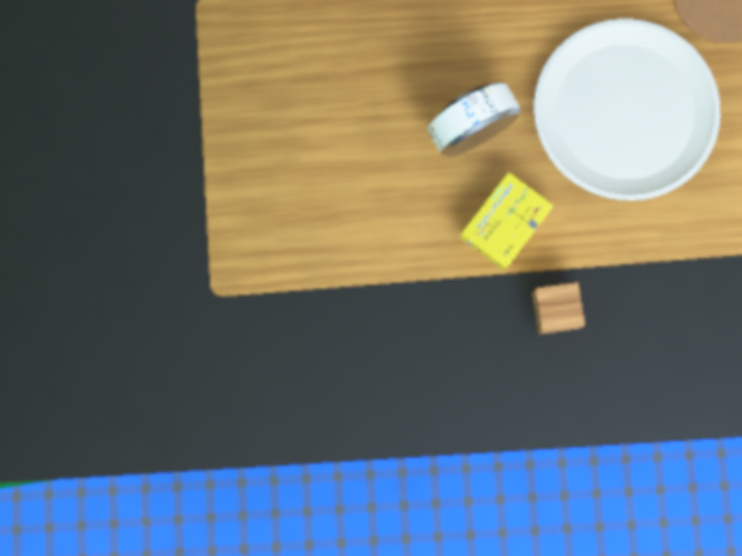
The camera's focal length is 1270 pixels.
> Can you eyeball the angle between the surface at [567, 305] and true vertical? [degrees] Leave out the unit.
90
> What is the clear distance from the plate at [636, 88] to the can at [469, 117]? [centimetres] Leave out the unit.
2
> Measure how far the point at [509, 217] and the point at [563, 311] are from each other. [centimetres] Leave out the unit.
10
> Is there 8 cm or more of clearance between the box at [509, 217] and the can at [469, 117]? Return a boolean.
false
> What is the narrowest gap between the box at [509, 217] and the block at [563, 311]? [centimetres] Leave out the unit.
3
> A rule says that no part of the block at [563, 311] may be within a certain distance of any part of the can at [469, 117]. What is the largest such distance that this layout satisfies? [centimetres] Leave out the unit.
15
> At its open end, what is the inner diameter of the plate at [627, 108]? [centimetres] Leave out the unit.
17
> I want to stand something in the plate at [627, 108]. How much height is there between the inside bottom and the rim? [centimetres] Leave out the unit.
1
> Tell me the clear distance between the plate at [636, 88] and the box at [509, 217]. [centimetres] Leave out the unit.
3
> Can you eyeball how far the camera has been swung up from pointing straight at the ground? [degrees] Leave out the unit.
7
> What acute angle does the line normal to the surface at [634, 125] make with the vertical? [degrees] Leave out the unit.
0
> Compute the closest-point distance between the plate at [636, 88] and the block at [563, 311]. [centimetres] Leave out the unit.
9
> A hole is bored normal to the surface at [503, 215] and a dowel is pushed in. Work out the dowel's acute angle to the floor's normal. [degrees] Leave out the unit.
0
